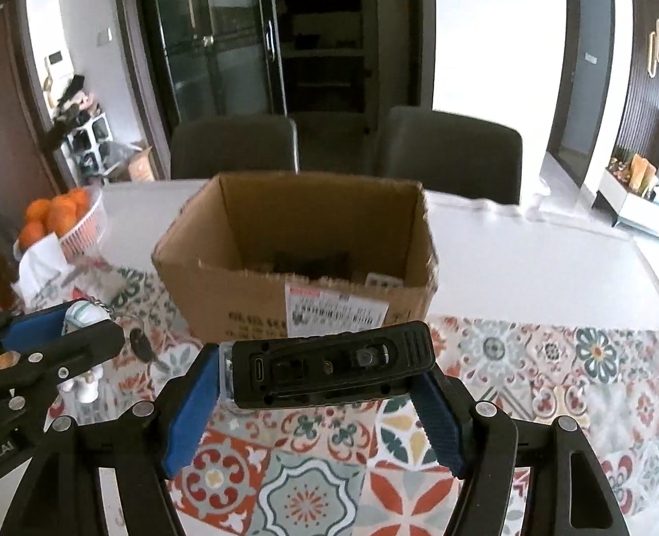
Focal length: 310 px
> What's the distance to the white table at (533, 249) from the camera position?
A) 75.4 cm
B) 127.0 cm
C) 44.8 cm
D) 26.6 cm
C
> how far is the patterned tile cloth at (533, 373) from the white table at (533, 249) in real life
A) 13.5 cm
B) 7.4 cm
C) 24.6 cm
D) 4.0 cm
C
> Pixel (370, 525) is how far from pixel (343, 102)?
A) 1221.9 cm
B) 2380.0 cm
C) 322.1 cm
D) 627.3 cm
C
